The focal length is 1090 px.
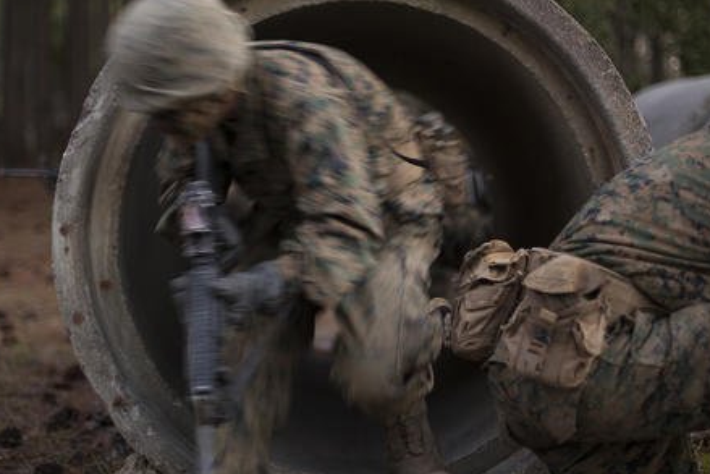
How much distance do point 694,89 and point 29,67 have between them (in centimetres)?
1745

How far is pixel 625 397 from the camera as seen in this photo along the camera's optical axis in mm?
2852

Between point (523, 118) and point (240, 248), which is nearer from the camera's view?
point (240, 248)

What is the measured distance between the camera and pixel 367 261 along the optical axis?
270cm

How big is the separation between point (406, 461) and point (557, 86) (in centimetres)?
148

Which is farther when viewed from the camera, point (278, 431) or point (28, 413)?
point (28, 413)

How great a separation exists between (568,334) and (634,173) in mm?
536

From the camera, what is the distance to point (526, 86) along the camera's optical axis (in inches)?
175

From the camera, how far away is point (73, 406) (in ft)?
17.6

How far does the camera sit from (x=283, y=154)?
2895 mm

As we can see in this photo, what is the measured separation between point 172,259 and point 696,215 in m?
2.63

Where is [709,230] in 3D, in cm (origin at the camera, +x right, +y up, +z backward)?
(94, 2, -289)

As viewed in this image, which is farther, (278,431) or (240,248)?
(278,431)

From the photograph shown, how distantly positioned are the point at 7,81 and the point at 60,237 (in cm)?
1644

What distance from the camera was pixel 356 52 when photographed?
5.42 metres

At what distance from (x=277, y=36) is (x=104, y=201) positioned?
4.46 ft

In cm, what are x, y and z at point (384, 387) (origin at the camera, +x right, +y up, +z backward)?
(8, -39, -283)

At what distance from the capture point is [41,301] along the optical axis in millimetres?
8151

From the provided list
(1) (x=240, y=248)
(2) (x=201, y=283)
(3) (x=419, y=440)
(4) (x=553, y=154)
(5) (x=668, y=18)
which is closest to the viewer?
(2) (x=201, y=283)

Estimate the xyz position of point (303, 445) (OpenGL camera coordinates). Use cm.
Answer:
(-21, -83, -434)

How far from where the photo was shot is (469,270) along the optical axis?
3.18 metres

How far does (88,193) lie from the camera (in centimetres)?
378

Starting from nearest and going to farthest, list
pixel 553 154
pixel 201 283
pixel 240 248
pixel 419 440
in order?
pixel 201 283, pixel 240 248, pixel 419 440, pixel 553 154
